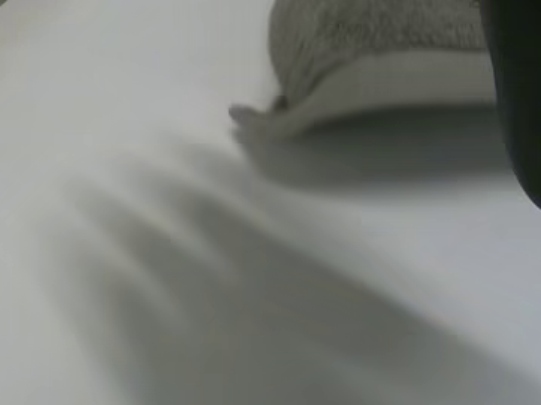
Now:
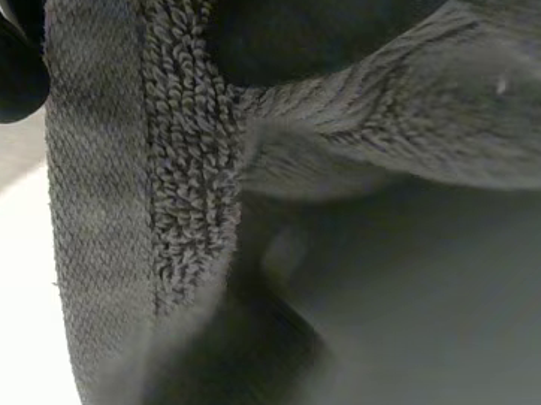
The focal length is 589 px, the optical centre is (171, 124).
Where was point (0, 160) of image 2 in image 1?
out of view
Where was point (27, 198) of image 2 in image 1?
out of view
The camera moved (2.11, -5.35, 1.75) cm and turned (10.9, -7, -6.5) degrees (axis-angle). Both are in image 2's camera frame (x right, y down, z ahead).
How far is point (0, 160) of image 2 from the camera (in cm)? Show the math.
Match in image 1: out of view, so can't triangulate
Depth ≈ 69.1 cm
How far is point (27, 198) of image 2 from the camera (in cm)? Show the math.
Match in image 1: out of view, so can't triangulate
Depth ≈ 65.1 cm
